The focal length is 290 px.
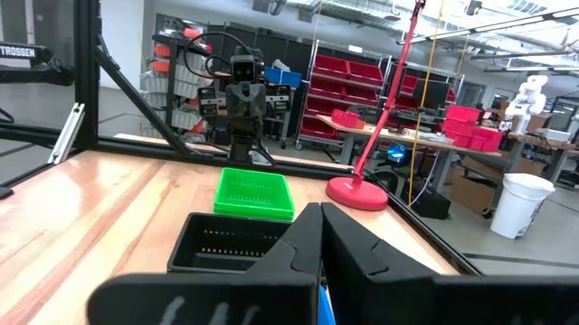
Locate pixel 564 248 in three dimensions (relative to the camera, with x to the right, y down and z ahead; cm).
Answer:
(251.6, 78.7, 267.4)

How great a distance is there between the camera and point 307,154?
431.7cm

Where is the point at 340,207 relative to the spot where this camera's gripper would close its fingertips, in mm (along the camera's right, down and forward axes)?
(96, 76, 522)

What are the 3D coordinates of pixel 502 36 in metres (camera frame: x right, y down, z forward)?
(3.244, -1.953, 4.443)

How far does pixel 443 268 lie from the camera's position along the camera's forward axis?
0.464 meters

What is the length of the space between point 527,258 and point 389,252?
305.4cm

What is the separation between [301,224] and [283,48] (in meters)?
4.226

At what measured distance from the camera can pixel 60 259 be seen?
330mm

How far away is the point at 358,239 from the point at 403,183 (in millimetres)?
3553

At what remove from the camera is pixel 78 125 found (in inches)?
24.61

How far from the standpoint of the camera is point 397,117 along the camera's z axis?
3.541m

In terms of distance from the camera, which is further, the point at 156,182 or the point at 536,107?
the point at 536,107

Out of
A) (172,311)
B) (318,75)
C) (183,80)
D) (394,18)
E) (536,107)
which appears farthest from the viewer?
(394,18)

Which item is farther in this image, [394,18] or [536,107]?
[394,18]

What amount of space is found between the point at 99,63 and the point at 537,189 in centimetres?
319.9

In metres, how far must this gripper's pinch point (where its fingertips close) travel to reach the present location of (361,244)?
0.039

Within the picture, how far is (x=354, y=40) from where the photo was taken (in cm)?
470.6

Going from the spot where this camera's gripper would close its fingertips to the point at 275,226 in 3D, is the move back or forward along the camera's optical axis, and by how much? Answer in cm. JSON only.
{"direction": "forward", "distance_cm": 26.4}

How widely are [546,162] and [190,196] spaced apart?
155.32 inches

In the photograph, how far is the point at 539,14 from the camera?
3.718 m

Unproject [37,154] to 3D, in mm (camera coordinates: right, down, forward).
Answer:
(-536, -18, 612)

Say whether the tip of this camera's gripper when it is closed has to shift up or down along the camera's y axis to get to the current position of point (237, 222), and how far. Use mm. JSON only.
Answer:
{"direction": "down", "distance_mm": 56}

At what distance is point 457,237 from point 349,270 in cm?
284.9

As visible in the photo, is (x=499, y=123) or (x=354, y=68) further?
(x=354, y=68)

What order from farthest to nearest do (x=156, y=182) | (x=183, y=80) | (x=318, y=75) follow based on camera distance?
(x=318, y=75)
(x=183, y=80)
(x=156, y=182)

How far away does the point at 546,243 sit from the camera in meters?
2.723

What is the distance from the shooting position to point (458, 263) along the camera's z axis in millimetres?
466
